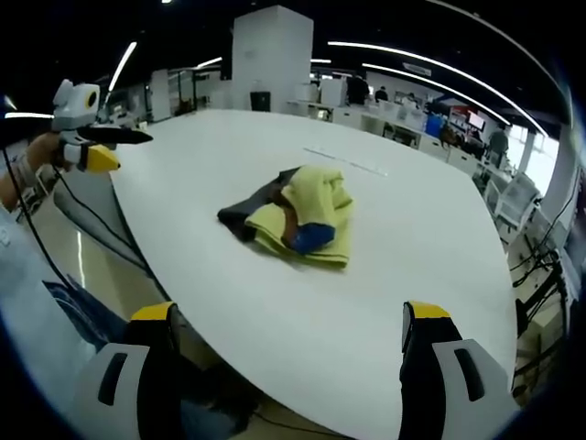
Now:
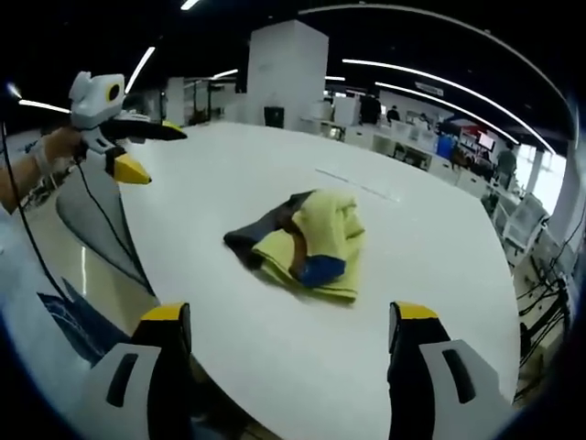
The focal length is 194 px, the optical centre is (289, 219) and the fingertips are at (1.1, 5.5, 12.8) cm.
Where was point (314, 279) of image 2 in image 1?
[306, 246]
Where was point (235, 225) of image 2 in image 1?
[228, 203]
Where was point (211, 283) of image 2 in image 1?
[207, 258]
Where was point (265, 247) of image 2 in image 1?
[257, 219]
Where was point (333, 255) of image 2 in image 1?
[322, 222]
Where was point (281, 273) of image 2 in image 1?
[274, 242]
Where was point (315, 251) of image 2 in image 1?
[305, 220]
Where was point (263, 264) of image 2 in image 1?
[256, 235]
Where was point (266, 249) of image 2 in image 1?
[258, 221]
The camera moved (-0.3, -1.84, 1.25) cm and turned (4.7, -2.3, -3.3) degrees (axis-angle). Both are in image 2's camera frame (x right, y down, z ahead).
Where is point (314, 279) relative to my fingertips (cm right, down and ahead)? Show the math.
In image 1: (306, 246)
Lens distortion: too large to triangulate
Estimated depth ≈ 23.8 cm
Right of the camera ≈ 3.2 cm
Down from the camera ≈ 7.7 cm
Offset = (right, down, depth) − fingertips = (3.2, 7.7, 23.8) − (1.1, 5.5, 12.8) = (2.1, 2.2, 11.0) cm
Between the fingers? no
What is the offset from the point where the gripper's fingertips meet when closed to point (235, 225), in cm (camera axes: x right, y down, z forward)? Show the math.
In image 1: (228, 203)
Lens distortion: small
With the camera's turn undone = (228, 203) rotated by (-4.7, 2.3, 3.3) degrees = (237, 216)
Disparity in y = 216 − 225 = -9 px, too small to triangulate
Estimated depth ≈ 36.5 cm
Right of the camera ≈ -10.4 cm
Down from the camera ≈ 1.0 cm
Offset = (right, down, depth) − fingertips = (-10.4, 1.0, 36.5) − (1.1, 5.5, 12.8) = (-11.5, -4.5, 23.7) cm
Between the fingers? no
